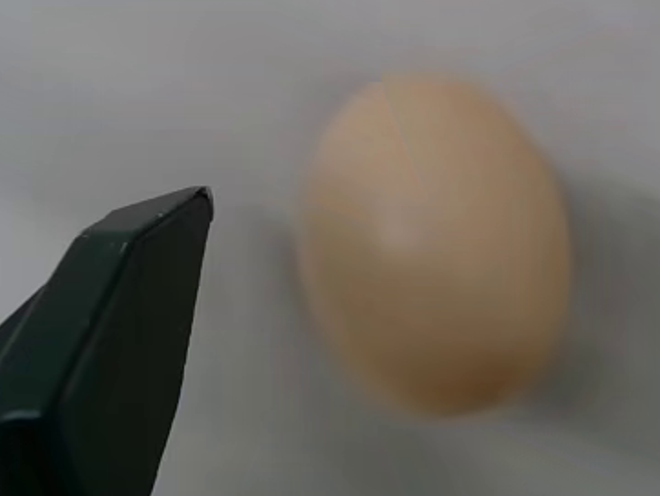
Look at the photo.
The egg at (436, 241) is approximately 3.7 centimetres in width.
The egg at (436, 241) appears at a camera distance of 9.1 centimetres.
